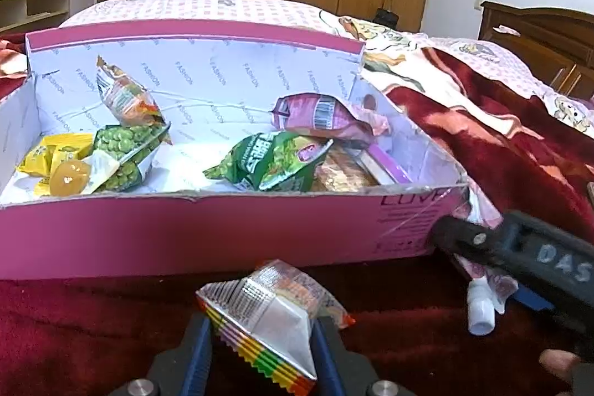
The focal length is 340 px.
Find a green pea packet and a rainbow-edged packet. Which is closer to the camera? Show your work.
Green pea packet: pixel (280, 159), depth ≈ 16.6 cm
Rainbow-edged packet: pixel (265, 314), depth ≈ 10.7 cm
Compare the depths: 10.7 < 16.6
Closer to the camera: rainbow-edged packet
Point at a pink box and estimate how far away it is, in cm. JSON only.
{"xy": [184, 231], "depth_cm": 13.1}
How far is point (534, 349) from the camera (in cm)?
13.7
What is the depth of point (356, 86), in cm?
26.3
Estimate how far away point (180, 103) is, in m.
0.257
